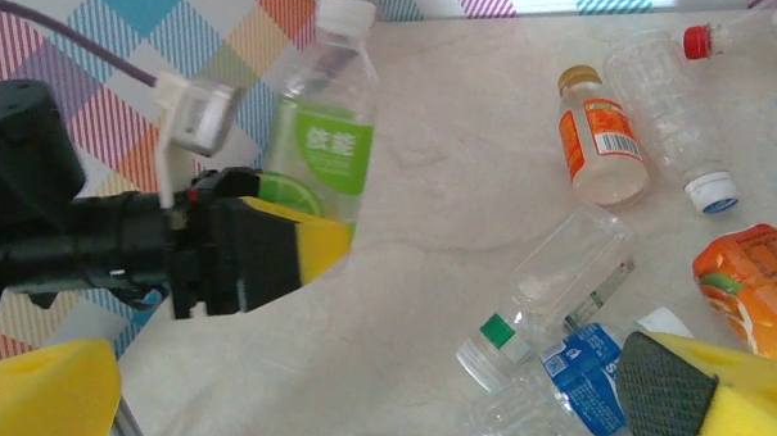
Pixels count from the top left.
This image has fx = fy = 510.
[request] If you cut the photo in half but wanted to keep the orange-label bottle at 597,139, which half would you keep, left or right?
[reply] Right
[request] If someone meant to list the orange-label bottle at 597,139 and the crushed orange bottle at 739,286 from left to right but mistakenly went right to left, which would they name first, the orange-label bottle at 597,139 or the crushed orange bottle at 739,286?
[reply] The crushed orange bottle
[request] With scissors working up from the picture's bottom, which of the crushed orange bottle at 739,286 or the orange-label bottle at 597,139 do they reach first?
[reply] The crushed orange bottle
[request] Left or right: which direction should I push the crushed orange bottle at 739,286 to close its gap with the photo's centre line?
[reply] Left
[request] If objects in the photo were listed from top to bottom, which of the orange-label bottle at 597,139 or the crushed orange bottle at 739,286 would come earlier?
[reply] The orange-label bottle
